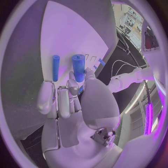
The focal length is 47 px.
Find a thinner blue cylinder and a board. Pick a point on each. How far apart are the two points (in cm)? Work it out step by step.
Thinner blue cylinder: pixel (56, 67), depth: about 8.3 cm
Board: pixel (67, 38), depth: about 7.4 cm
Difference across the image: about 5.0 cm
Depth difference = 8.3 - 7.4 = 0.9 cm
Total distance = sqrt(difference across the image^2 + depth difference^2) = sqrt(5.0^2 + 0.9^2) = 5.1 cm
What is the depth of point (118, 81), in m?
0.315
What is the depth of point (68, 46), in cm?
8.9
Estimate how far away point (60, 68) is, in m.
0.111
